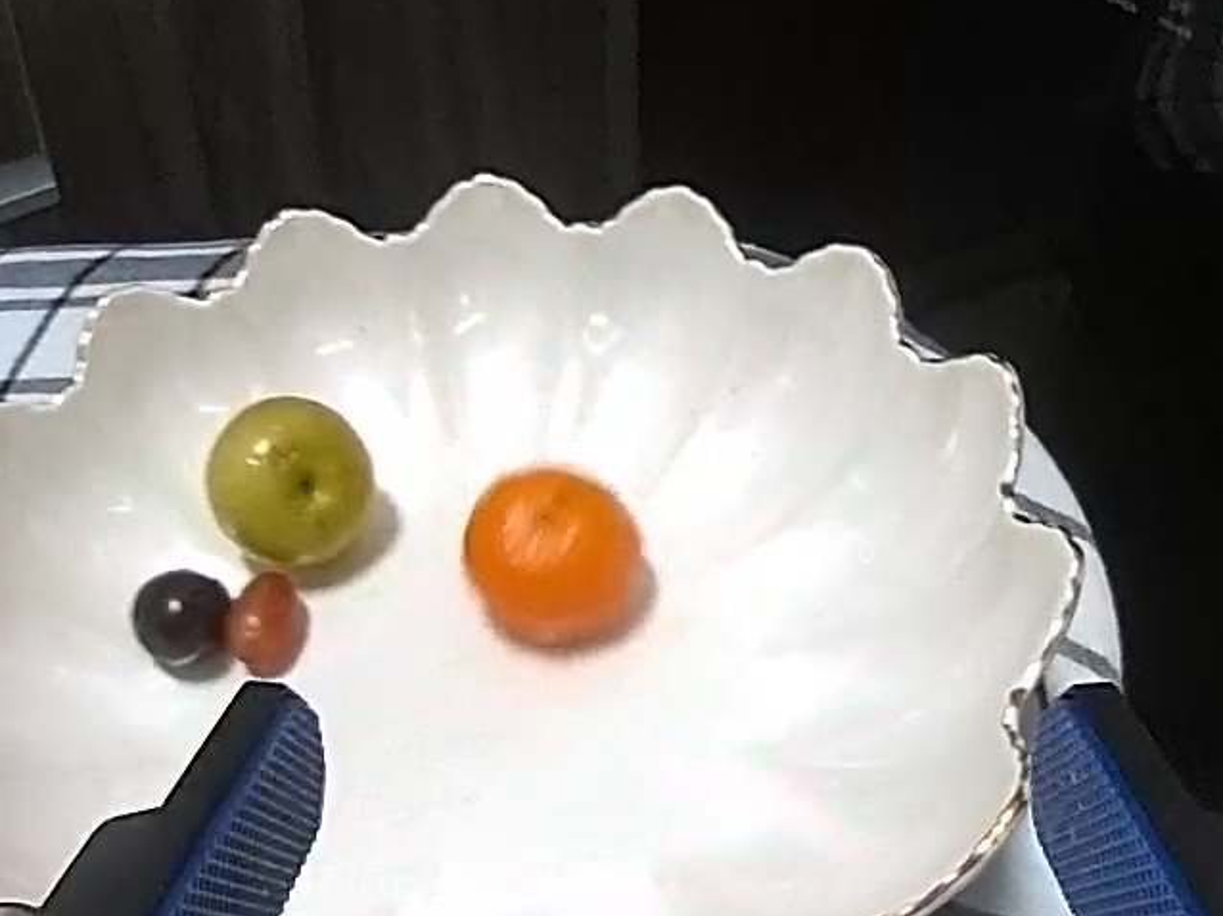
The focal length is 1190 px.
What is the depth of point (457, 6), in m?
0.754
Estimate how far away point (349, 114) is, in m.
0.757
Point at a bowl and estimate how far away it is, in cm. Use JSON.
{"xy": [600, 874], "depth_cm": 25.4}
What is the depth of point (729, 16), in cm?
68.6
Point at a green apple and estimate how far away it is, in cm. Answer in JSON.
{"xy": [292, 468], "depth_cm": 30.7}
